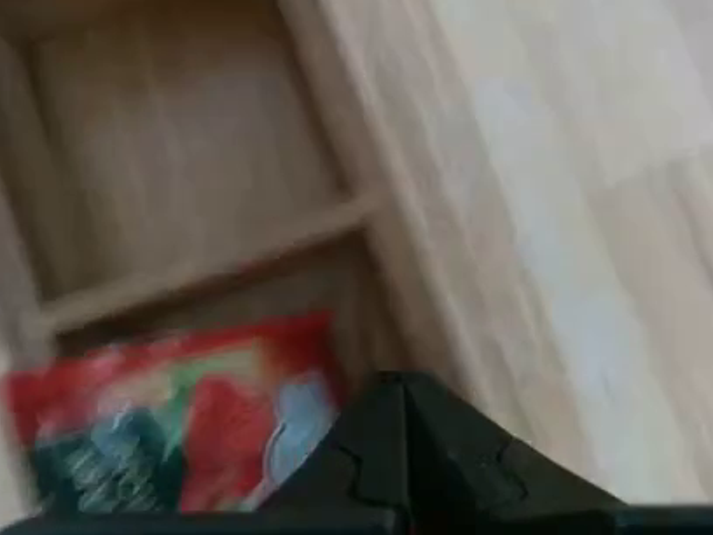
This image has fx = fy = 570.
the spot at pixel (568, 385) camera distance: 15.5 cm
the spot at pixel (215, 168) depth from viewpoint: 15.3 cm
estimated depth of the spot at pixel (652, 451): 15.6 cm
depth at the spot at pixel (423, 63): 16.0 cm
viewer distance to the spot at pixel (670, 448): 15.6 cm
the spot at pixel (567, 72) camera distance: 16.4 cm
